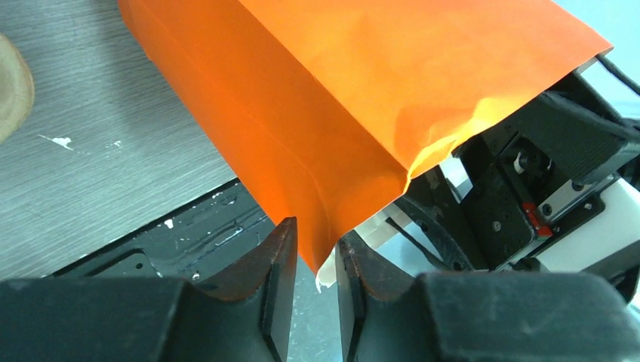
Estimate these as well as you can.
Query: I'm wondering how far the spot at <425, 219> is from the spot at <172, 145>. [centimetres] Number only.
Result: 24.4
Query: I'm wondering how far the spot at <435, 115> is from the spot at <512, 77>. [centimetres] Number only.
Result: 3.8
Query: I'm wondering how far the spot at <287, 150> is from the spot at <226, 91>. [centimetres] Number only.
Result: 4.9
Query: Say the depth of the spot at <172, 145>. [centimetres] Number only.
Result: 31.6
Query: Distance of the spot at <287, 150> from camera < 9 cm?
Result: No.
